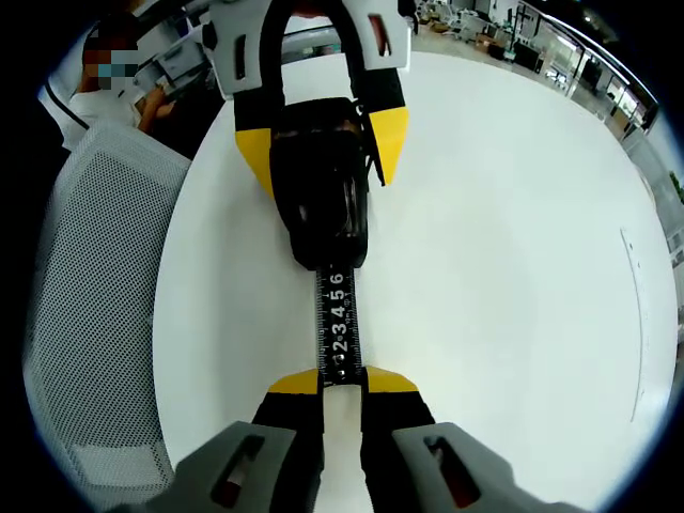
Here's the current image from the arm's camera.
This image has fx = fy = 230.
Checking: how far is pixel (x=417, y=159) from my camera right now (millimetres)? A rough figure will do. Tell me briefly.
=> It's 175mm away.
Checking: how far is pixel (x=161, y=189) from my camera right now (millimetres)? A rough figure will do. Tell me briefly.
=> It's 196mm away.
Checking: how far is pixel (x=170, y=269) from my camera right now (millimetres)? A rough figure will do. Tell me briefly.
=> It's 166mm away.
